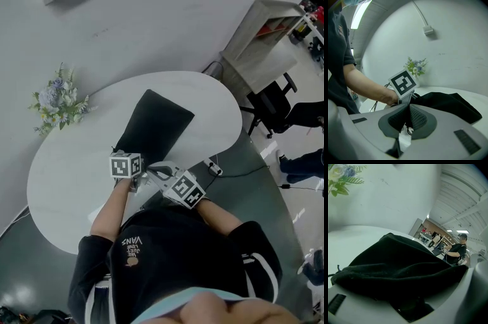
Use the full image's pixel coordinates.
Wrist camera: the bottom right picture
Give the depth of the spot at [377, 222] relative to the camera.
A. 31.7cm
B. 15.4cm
A

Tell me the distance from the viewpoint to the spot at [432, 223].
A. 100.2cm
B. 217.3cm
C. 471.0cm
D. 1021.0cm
C

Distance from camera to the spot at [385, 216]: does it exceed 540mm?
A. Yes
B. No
B

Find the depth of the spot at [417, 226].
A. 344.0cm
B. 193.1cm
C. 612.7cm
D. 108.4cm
D

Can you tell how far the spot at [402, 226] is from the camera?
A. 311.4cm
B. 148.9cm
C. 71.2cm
C

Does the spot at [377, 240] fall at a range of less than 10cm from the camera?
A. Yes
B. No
B

